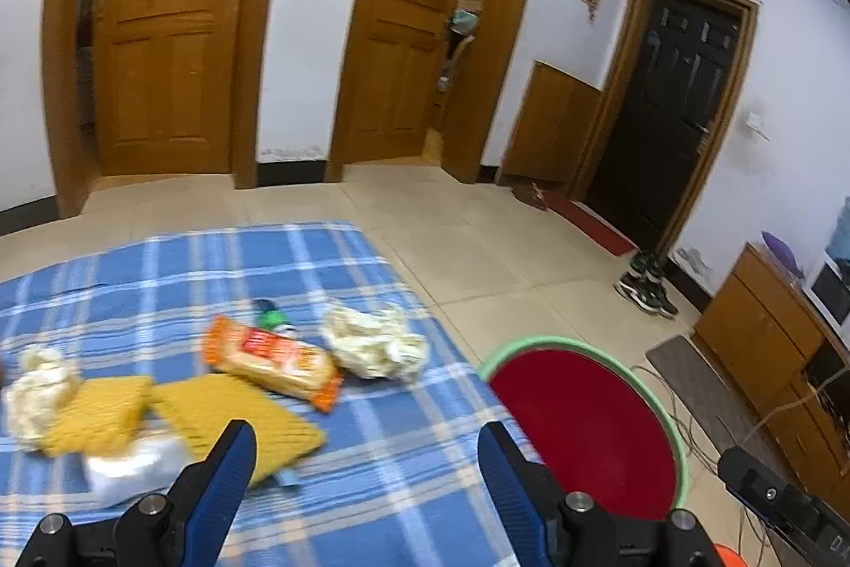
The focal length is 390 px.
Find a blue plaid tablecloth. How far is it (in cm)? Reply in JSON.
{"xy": [314, 538], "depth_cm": 18.7}
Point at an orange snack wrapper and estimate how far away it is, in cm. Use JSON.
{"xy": [276, 363], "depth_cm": 24.5}
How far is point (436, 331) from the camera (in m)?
0.33
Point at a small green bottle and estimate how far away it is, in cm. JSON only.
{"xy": [273, 316], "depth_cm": 28.5}
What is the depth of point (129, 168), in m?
1.63
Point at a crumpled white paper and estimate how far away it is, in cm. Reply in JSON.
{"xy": [376, 341], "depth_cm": 25.2}
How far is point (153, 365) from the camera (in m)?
0.25
